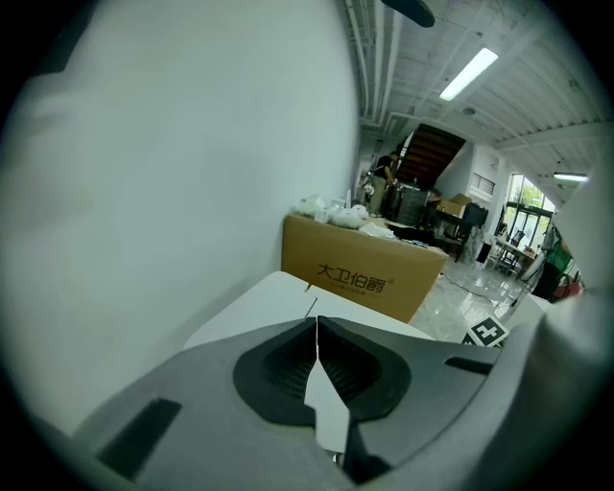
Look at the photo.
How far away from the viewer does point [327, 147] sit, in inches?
Point [327, 147] sits about 42.6 inches away.
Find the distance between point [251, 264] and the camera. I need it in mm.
Close to 563 millimetres.
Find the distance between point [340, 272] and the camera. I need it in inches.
Looks like 27.4 inches.
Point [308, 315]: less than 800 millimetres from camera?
Yes.
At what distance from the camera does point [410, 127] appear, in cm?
Close to 241.0 centimetres.
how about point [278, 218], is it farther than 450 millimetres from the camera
Yes.
